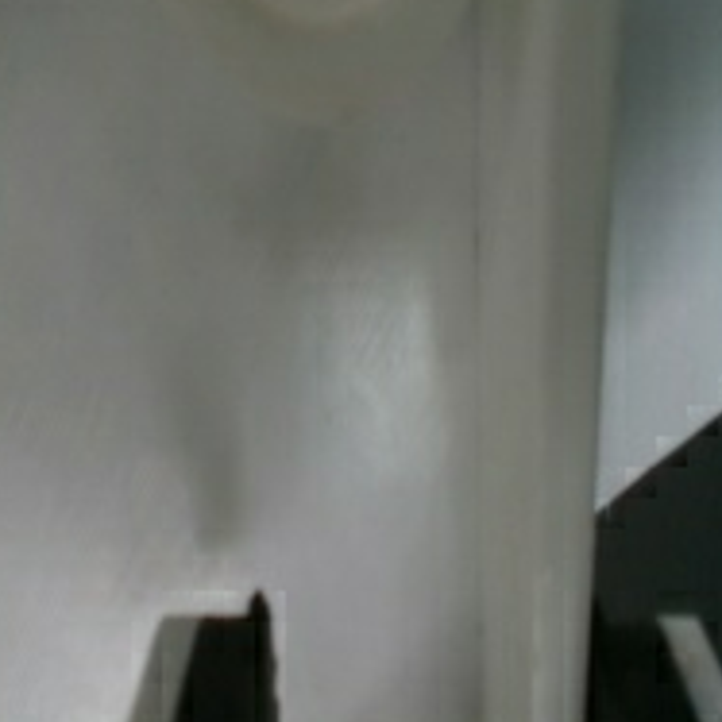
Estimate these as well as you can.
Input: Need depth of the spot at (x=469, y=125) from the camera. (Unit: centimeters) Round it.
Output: 8 cm
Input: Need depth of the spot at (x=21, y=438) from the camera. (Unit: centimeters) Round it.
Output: 9 cm
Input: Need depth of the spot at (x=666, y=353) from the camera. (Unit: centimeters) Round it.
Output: 10 cm
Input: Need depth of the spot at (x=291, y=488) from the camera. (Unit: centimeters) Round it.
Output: 10 cm
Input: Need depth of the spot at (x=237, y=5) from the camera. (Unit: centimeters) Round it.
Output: 8 cm
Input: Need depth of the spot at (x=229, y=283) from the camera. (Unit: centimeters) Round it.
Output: 9 cm
